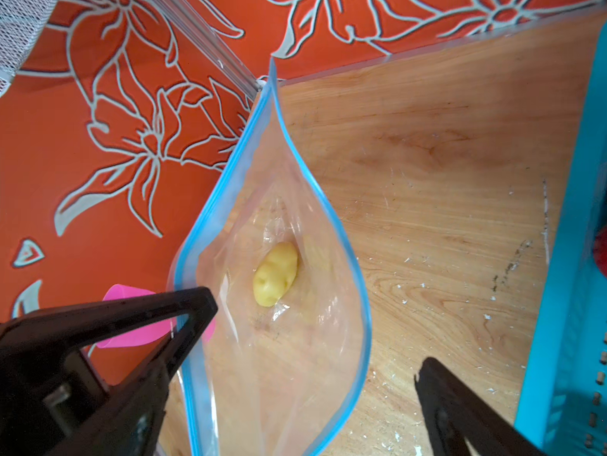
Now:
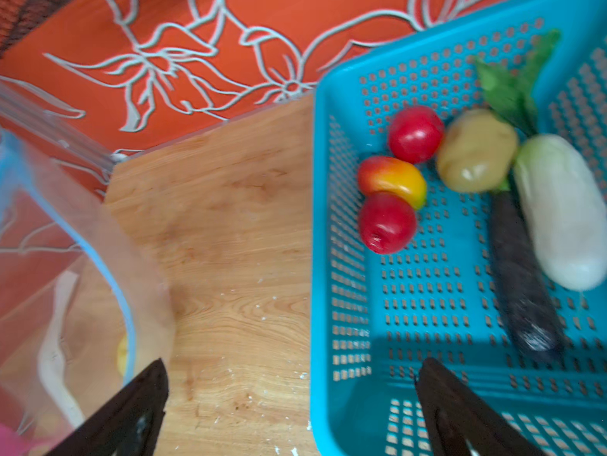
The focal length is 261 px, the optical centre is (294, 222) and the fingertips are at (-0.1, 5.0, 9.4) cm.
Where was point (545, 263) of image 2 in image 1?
out of view
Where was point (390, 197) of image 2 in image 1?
out of view
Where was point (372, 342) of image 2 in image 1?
[568, 396]
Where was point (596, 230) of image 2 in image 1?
out of view
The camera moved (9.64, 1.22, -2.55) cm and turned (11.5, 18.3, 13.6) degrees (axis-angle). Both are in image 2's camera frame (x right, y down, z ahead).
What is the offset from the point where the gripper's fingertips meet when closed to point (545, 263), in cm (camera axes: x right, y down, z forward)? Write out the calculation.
Same point in image 1: out of view, so can't triangulate
Depth ≈ 22.0 cm
Right of the camera ≈ 21.2 cm
Down from the camera ≈ 3.3 cm
From the fingertips = (right, down, depth) - fingertips = (21.2, 3.3, 22.0) - (-0.1, 5.0, 9.4) = (21.3, -1.7, 12.6) cm
Would closing now pinch that exact spot? no
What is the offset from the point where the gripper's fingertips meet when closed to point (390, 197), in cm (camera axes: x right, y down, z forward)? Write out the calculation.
Same point in image 1: out of view, so can't triangulate
Depth ≈ 27.5 cm
Right of the camera = (x - centre x) · depth / focal length = (390 - 294) · 27.5 / 261 = 10.1 cm
Down from the camera = (y - centre y) · depth / focal length = (197 - 222) · 27.5 / 261 = -2.6 cm
From the fingertips = (right, down, depth) - fingertips = (10.1, -2.6, 27.5) - (-0.1, 5.0, 9.4) = (10.2, -7.6, 18.1) cm
Would closing now pinch that exact spot? no
